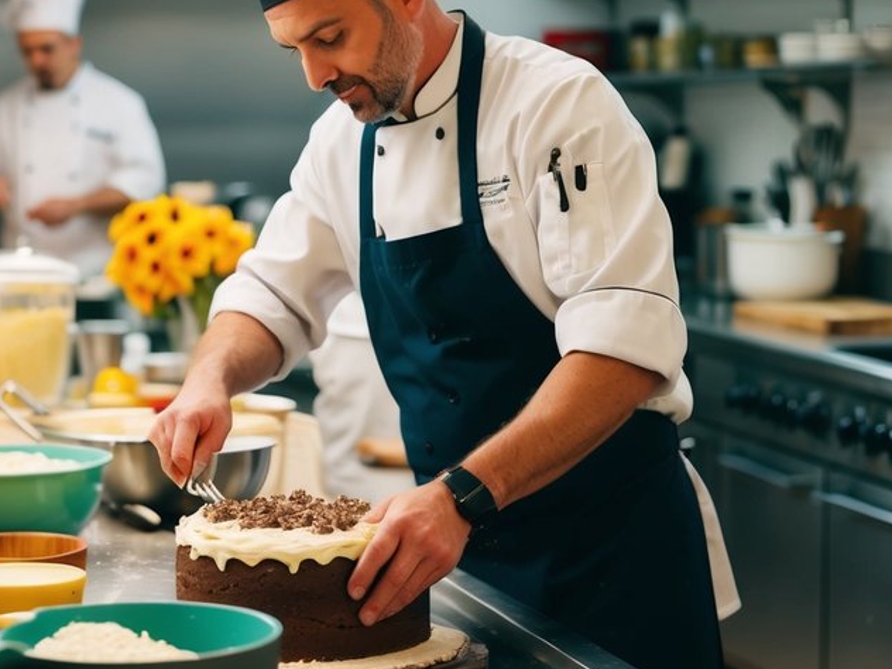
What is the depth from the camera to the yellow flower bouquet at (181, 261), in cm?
361.1
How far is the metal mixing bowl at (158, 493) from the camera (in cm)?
252.5
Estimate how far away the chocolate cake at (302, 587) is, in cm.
184.1
